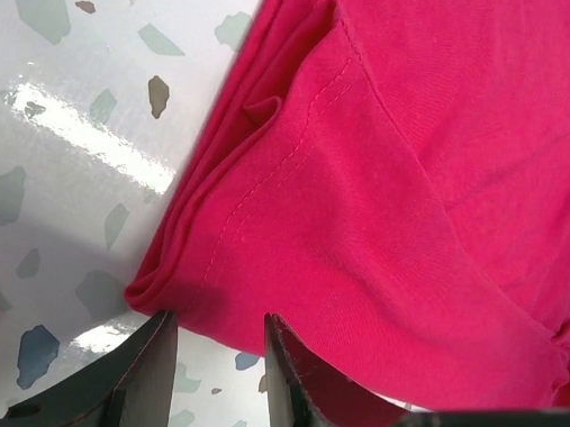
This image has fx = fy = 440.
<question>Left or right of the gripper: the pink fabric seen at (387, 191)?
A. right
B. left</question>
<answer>A. right</answer>
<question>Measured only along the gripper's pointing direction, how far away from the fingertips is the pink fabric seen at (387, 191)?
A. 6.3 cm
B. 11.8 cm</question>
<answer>A. 6.3 cm</answer>
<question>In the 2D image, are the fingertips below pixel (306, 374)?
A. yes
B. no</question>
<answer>B. no</answer>
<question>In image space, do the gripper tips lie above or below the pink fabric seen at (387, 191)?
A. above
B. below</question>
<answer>B. below</answer>
